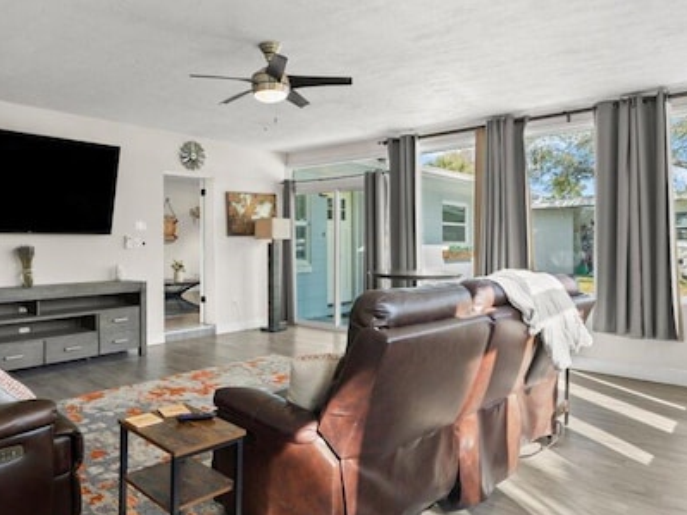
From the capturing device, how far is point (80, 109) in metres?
4.99

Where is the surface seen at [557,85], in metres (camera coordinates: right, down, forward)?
(1.82, -1.49, 4.72)

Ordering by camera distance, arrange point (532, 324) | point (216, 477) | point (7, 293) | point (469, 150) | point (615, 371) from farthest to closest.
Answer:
point (469, 150) → point (615, 371) → point (7, 293) → point (532, 324) → point (216, 477)

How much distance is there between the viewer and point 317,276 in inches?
308

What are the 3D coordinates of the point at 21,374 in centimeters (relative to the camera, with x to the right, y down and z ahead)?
(-298, 109, 458)

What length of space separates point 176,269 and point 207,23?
629 centimetres

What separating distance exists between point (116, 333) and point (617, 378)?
4881 millimetres

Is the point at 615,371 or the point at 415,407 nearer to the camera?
the point at 415,407

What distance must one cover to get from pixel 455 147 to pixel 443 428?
448 centimetres

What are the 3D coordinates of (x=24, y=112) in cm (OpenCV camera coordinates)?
(-318, -144, 485)

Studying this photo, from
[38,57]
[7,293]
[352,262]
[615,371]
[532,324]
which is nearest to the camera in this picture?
[532,324]

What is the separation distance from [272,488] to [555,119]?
480cm

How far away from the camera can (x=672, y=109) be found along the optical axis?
196 inches

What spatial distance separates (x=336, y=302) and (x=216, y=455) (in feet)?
17.1

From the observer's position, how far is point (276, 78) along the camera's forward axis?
3.41m

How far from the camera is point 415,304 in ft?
6.62

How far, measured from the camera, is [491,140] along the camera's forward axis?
18.9ft

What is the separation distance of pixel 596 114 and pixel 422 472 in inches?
166

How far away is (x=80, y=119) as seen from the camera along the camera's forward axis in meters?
5.29

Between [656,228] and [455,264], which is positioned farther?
[455,264]

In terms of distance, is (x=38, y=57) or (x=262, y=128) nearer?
(x=38, y=57)

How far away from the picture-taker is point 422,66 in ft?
13.4

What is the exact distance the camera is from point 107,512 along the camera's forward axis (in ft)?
7.69
